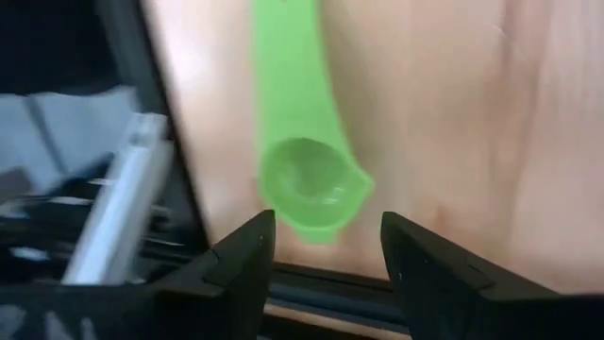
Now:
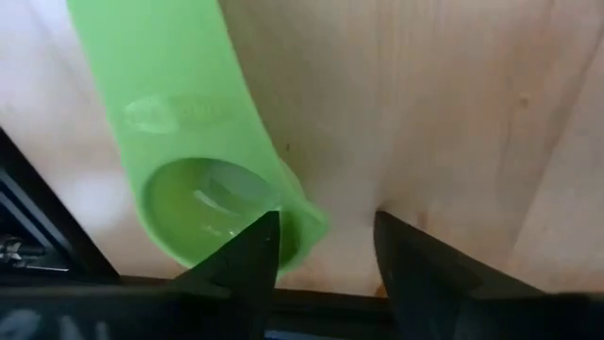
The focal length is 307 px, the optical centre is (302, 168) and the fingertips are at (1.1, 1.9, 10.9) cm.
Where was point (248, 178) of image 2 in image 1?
[324, 163]
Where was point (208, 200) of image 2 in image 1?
[290, 187]
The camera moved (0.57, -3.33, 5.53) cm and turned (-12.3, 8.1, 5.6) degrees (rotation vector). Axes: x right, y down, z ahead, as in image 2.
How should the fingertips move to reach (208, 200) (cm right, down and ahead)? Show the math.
In image 1: (290, 187)
Lens distortion: small
Corrected for the turn = (290, 187) rotated by (12.3, -8.1, -5.6) degrees = (244, 124)
Disparity in y = 124 - 200 = -76 px
Pixels from centre = 124 - 168 = -44 px
Depth = (focal length × move down - pixels from centre × move ahead) / disparity = (307 × (-3.33) - (-44) × 5.53) / (-76) = (-1022.31 - (-243.32)) / (-76) = -778.99 / (-76) = 10.2 cm
Right of the camera = (x - centre x) × depth / focal length = (208 - 302) × 10.2 / 307 = -3.1 cm
Down from the camera = (y - centre y) × depth / focal length = (200 - 168) × 10.2 / 307 = 1.1 cm
Offset = (right, down, depth) - fingertips = (-3.1, 1.1, 10.2) - (1.1, 1.9, 10.9) = (-4.2, -0.8, -0.7) cm
Between the fingers? maybe
